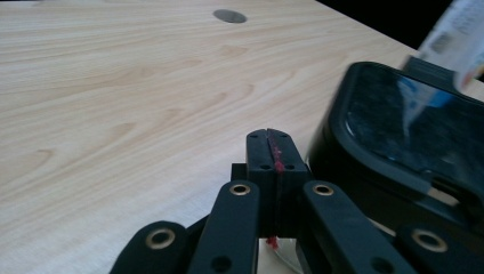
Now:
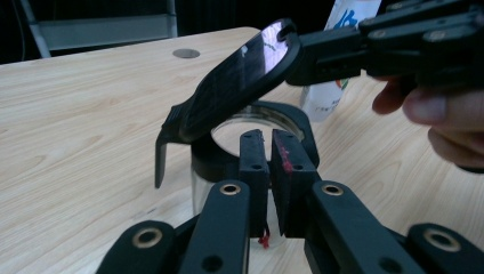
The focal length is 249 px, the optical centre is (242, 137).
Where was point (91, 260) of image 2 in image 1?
out of view
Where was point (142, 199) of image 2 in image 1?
hidden
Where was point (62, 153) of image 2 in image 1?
[78, 148]
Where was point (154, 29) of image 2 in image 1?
out of view
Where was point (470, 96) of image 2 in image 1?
out of view
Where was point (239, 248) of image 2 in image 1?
on the gripper
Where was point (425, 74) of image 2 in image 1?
moved
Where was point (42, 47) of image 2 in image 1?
out of view
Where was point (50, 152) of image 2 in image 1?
[61, 145]
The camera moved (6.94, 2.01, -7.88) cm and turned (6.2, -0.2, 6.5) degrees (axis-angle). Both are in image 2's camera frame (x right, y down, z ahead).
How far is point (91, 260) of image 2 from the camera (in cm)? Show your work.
Match in image 1: out of view, so can't triangulate
Depth by eye ≈ 16.2 cm
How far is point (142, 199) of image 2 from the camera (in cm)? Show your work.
Match in image 1: hidden, so can't triangulate
Depth by eye ≈ 20.3 cm
